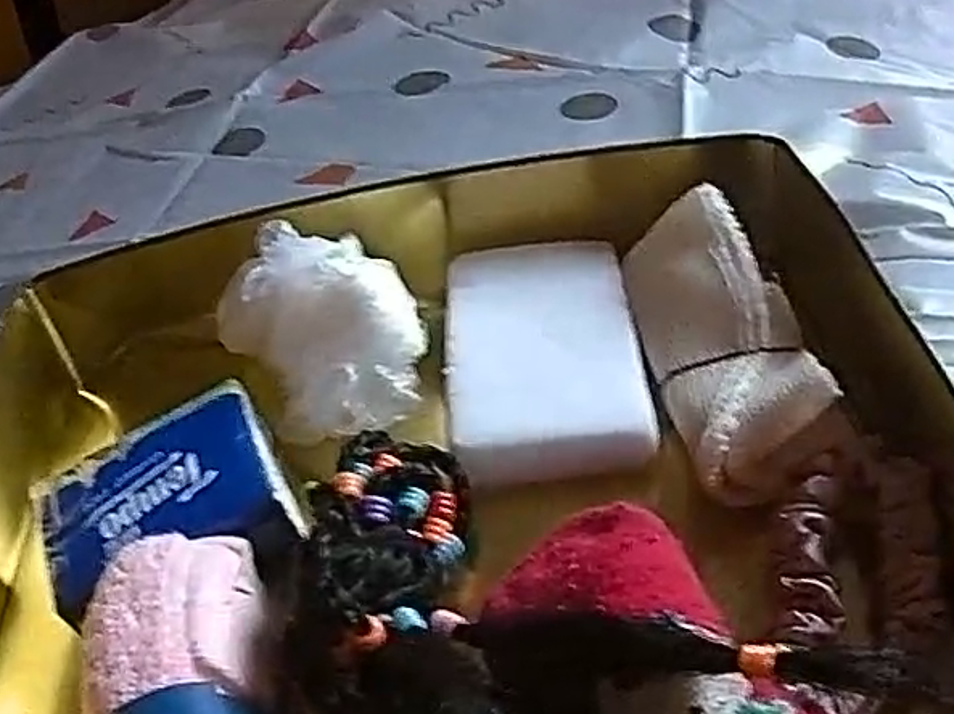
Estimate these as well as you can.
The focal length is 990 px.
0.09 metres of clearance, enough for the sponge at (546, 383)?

yes

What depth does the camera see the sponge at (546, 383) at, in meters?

0.278 metres

